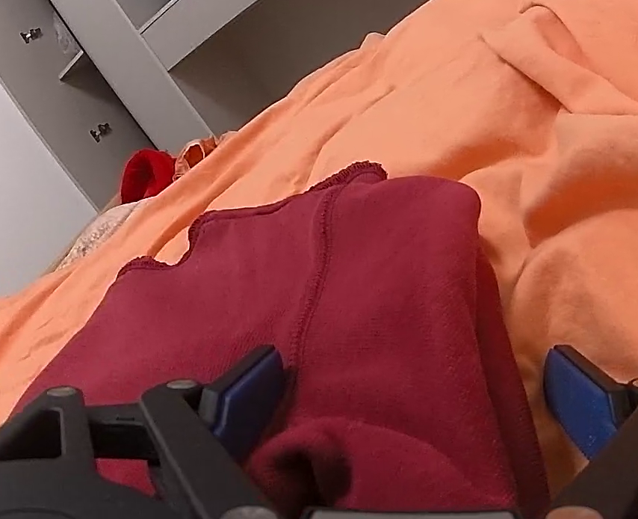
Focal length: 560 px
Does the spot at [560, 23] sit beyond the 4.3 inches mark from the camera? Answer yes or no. yes
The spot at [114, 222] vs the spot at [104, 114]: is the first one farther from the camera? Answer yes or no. no
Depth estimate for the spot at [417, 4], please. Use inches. The z-distance from the camera to the spot at [417, 4] is 82 inches.
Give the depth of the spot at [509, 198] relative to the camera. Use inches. In camera coordinates, the spot at [509, 198] has a depth of 9 inches.
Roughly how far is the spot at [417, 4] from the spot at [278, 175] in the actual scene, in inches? Measured in 3D, the distance from the spot at [417, 4] to the spot at [278, 175] is 76 inches.
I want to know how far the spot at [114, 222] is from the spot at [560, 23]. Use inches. The 3D distance between the spot at [114, 222] and the spot at [560, 23] comes to 44 inches.
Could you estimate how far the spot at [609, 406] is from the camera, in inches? From the lens, the spot at [609, 406] is about 3 inches away.
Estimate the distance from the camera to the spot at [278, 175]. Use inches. The distance between the camera and the spot at [278, 175] comes out to 18 inches.
